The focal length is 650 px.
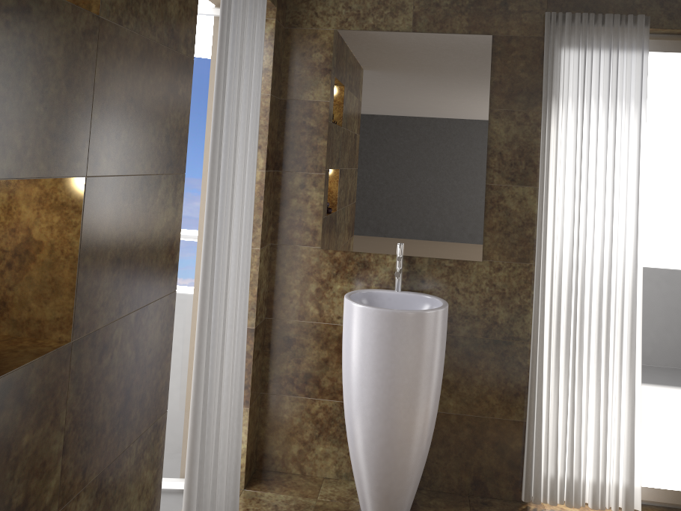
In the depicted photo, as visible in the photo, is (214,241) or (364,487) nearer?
(214,241)

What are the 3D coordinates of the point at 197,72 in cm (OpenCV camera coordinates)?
(-67, -84, 291)

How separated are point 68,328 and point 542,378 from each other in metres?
2.25

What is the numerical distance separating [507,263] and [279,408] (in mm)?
1291

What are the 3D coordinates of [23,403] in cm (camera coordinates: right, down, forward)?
(-60, 27, 133)

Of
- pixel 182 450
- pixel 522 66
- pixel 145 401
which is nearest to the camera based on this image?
pixel 145 401

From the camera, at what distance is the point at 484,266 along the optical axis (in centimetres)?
311

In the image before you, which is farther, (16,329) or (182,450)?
(182,450)

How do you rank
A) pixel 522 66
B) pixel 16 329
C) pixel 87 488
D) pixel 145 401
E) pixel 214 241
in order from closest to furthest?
pixel 16 329 < pixel 87 488 < pixel 145 401 < pixel 214 241 < pixel 522 66

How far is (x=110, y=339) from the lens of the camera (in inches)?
65.1

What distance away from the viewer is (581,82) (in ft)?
9.53

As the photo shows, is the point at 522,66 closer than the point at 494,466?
Yes

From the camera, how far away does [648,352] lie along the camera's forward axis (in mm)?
5580

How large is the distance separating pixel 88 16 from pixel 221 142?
845 mm

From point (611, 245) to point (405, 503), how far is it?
1431 millimetres

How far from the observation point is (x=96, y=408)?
1636mm

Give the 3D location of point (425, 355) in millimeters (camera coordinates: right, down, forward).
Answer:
(349, 395, 2795)

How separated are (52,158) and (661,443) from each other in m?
3.90

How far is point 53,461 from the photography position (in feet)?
4.84

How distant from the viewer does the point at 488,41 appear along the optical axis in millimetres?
2950

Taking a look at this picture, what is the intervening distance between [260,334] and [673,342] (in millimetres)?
3912

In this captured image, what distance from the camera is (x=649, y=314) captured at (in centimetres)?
554

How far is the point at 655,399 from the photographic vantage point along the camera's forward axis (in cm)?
478
